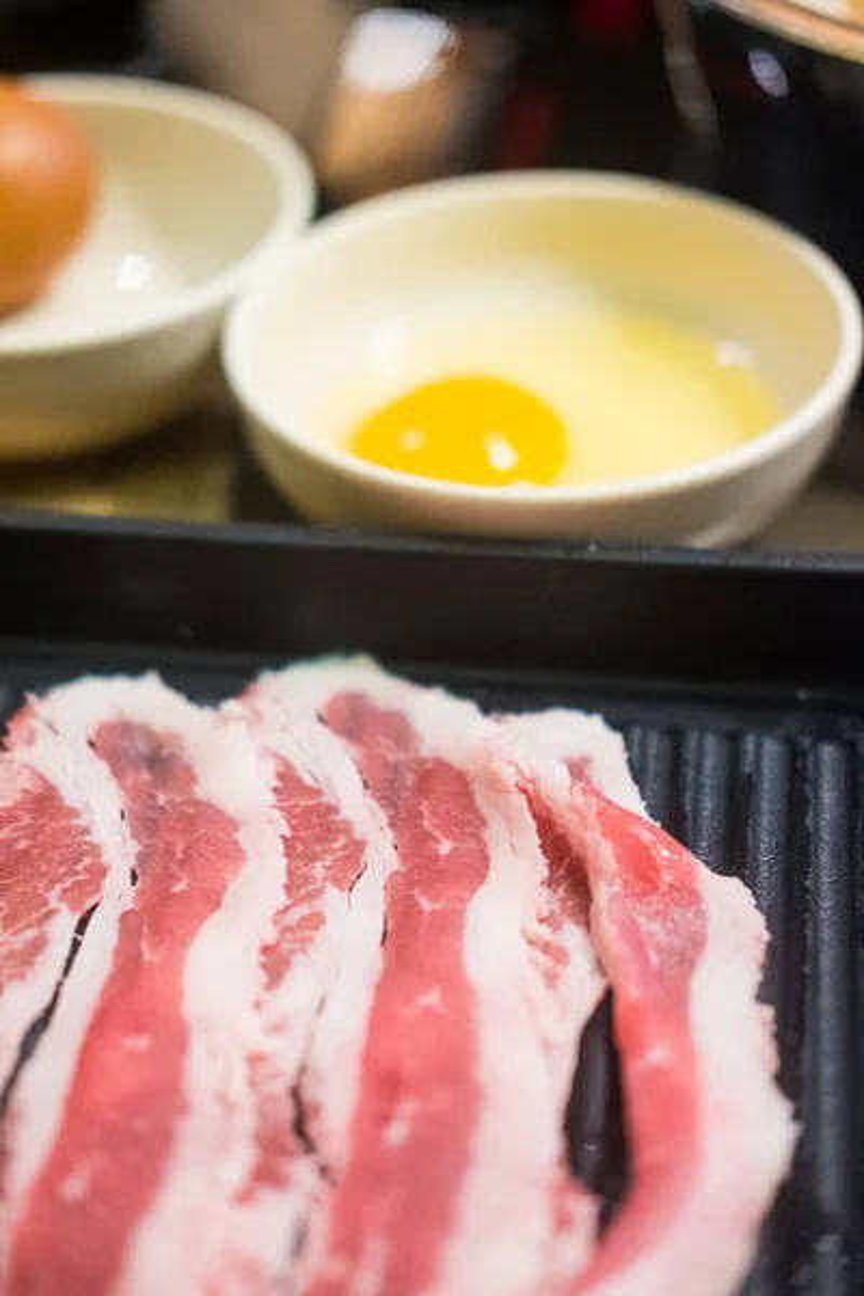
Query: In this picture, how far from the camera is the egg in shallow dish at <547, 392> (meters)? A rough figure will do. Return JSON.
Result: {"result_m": 0.39}
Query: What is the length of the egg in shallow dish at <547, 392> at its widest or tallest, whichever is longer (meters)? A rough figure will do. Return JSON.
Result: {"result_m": 0.09}
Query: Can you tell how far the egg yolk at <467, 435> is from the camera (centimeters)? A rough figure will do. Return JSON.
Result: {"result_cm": 37}
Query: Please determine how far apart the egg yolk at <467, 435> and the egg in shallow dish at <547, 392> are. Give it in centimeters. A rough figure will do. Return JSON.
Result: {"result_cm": 2}
